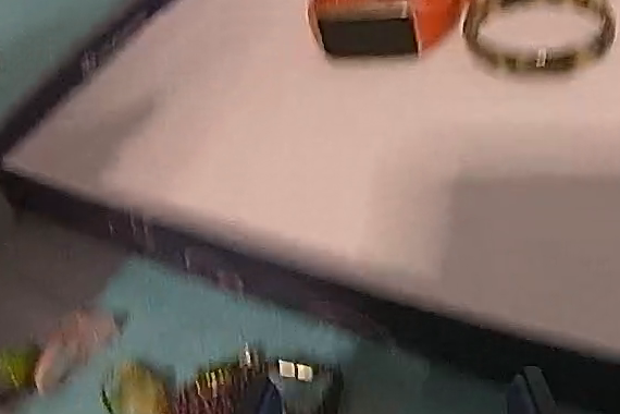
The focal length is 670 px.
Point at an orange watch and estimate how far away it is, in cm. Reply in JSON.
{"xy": [389, 8], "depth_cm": 25.3}
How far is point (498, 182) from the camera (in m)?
0.21
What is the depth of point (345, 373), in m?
0.18
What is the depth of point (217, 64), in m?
0.30
